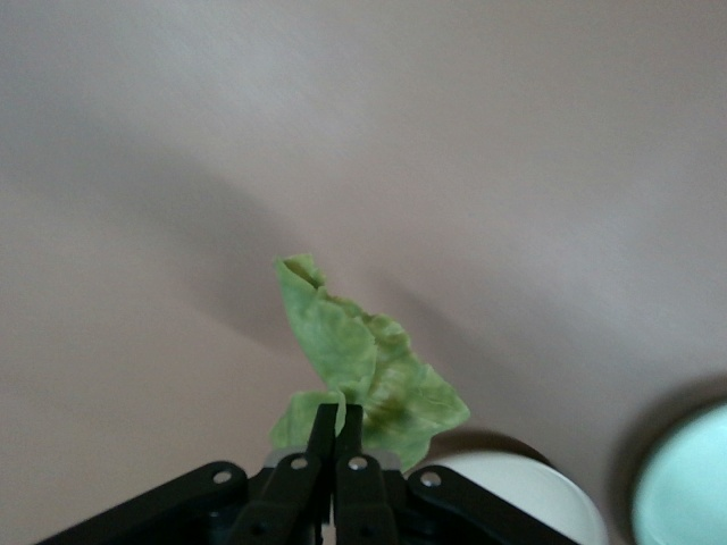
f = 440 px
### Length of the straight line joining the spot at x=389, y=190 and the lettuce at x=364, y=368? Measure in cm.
18.6 centimetres

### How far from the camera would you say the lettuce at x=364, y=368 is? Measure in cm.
16.7 centimetres

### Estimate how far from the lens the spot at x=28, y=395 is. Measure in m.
0.366 metres

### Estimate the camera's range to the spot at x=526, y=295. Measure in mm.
342 millimetres

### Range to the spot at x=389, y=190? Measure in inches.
12.7 inches

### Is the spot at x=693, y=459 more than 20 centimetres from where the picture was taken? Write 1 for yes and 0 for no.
1

